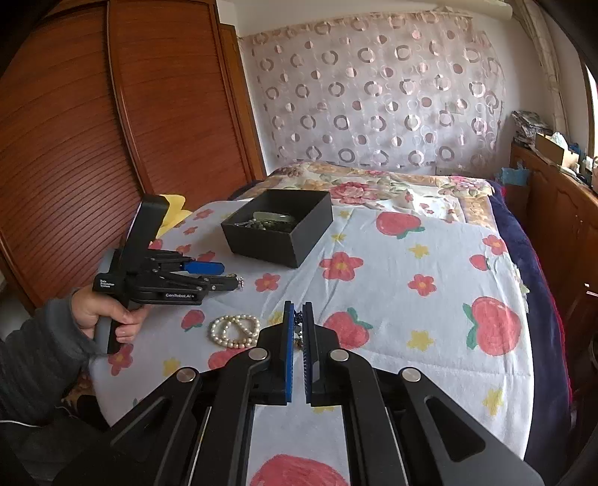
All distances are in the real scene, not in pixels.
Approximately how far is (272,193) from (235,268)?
0.158 m

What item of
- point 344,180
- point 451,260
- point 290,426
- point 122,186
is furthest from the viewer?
point 344,180

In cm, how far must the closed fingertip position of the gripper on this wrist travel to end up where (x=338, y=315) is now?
11.8

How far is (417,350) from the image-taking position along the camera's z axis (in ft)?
0.595

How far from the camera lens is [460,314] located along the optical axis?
196 mm

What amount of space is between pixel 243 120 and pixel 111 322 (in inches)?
55.72

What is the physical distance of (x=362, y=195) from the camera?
1075 millimetres

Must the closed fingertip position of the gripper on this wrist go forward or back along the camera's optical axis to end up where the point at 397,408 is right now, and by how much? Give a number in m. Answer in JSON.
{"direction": "back", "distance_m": 0.070}

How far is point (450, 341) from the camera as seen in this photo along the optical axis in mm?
177

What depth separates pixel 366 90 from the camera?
5.041 ft

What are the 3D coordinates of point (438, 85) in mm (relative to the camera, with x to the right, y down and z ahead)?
(1134, -1343, 1218)

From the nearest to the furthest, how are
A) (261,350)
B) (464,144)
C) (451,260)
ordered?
1. (261,350)
2. (451,260)
3. (464,144)

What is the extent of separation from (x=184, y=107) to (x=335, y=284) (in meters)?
1.146

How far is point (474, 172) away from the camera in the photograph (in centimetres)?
149.1

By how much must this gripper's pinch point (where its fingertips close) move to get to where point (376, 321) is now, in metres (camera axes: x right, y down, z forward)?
(0.079, 0.035, 0.090)

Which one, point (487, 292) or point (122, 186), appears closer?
point (487, 292)

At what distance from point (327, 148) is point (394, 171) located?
0.672 metres

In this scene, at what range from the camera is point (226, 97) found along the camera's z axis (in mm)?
1101

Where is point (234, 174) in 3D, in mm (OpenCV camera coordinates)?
(-389, -476, 1314)

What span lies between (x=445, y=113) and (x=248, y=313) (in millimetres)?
2065

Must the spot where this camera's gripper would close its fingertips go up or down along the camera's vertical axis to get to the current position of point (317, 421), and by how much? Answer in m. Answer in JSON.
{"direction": "down", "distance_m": 0.101}

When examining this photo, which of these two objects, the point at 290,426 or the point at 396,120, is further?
the point at 396,120

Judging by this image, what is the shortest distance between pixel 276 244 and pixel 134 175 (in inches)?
34.91

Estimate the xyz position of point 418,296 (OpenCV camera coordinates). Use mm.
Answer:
(135, 50, 231)

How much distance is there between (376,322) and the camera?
0.715ft

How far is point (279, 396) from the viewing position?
6.7 centimetres

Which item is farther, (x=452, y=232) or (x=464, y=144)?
(x=464, y=144)
